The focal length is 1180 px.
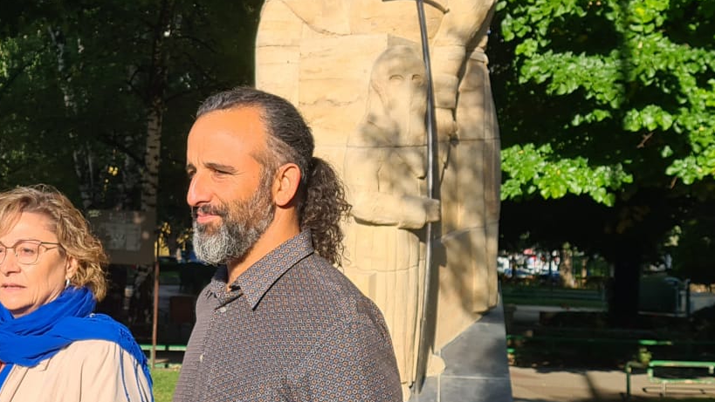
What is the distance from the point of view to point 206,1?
11.9 meters

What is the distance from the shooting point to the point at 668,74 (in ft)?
37.9

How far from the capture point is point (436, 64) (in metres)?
6.78

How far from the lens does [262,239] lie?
2.44 metres

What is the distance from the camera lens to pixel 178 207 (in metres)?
25.8

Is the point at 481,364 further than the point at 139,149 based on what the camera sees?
No

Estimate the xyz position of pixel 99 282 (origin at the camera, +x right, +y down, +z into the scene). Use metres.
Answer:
(-0.65, 0.21, 2.95)

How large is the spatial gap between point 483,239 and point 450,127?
923 mm

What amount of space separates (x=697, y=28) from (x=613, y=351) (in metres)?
11.1

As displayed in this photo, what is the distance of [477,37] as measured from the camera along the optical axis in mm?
7249

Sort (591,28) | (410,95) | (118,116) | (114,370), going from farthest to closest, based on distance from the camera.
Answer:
(118,116) → (591,28) → (410,95) → (114,370)

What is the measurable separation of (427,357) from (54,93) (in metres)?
16.2

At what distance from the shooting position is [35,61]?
23.2 m

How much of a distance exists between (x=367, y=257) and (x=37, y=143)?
667 inches

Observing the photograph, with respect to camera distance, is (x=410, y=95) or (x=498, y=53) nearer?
(x=410, y=95)

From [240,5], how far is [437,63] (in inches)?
238

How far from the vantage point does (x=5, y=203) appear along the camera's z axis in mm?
2936

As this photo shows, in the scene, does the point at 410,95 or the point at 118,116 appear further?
the point at 118,116

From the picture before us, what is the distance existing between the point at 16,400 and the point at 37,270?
1.05 ft

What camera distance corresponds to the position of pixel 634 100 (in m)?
11.9

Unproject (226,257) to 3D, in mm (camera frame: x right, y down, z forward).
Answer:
(-269, 117, 2415)

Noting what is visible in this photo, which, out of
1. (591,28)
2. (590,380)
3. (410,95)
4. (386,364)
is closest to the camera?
(386,364)

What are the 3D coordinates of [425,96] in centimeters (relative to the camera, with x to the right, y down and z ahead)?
(36, -57, 659)
